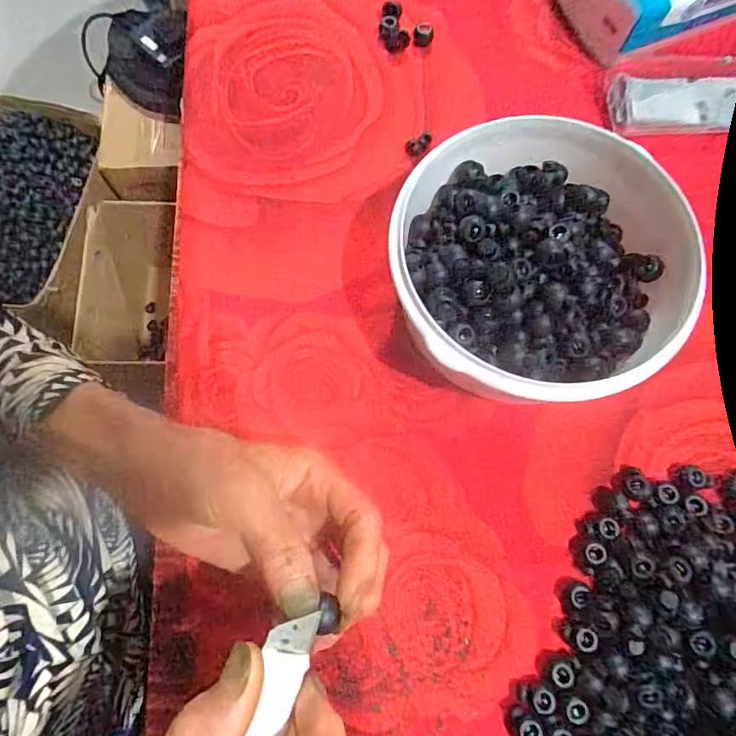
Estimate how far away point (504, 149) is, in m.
0.26
